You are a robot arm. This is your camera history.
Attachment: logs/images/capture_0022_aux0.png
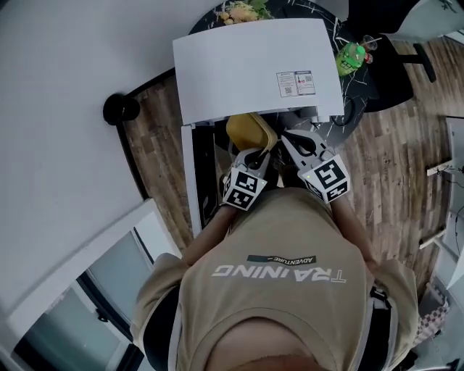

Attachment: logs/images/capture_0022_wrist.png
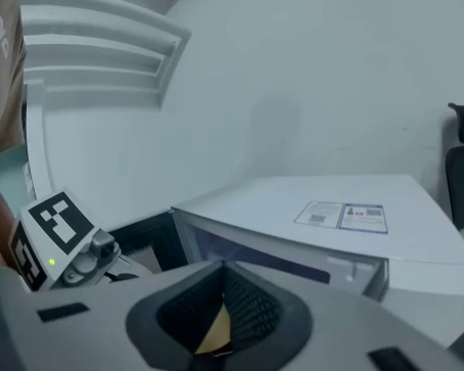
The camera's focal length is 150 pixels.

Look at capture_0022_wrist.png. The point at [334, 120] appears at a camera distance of 582 mm.
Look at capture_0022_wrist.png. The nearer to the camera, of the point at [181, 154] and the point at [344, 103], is the point at [344, 103].
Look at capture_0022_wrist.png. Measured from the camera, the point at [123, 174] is 1029 mm away.
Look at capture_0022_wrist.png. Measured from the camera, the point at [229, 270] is 99 mm away.
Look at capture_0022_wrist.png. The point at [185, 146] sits 1160 mm from the camera.
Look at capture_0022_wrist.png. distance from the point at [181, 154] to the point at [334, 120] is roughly 1077 mm
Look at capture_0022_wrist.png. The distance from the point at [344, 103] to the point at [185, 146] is 1058 mm.
